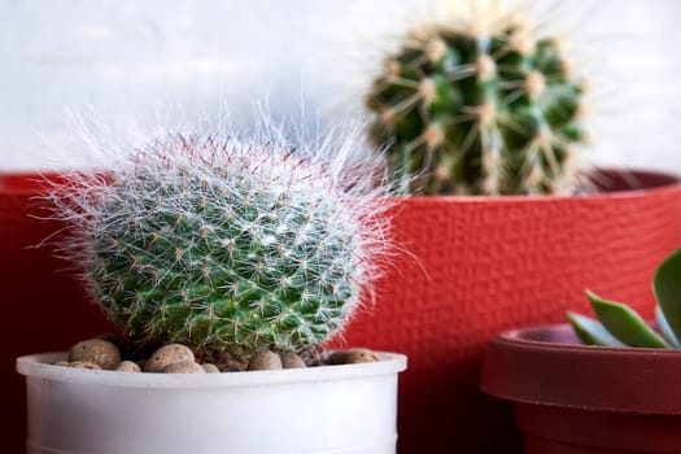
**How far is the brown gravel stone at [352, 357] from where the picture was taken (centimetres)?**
Maybe 34.8cm.

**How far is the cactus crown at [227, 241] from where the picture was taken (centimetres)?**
Maybe 32.6cm.

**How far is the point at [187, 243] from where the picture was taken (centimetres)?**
Maybe 32.6cm.

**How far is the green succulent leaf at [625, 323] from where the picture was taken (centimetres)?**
Maybe 37.3cm.

